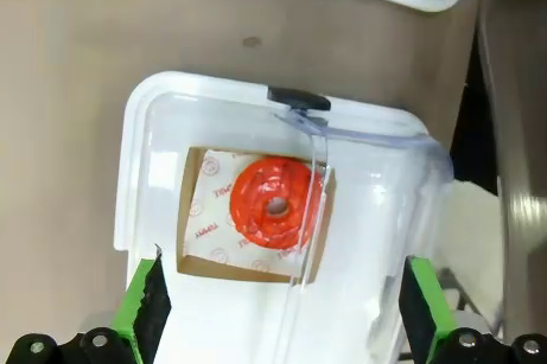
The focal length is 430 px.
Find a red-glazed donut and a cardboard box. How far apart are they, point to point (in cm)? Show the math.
Red-glazed donut: pixel (269, 178), depth ≈ 39.8 cm
Cardboard box: pixel (188, 264), depth ≈ 41.8 cm
Difference across the image ≈ 12.2 cm
Depth difference = 41.8 − 39.8 = 2.0 cm
Straight-line distance = √(difference across the image² + depth difference²) = √(12.2² + 2.0²) = 12.4 cm
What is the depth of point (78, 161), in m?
0.403
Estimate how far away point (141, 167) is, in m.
0.397
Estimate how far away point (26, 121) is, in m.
0.387
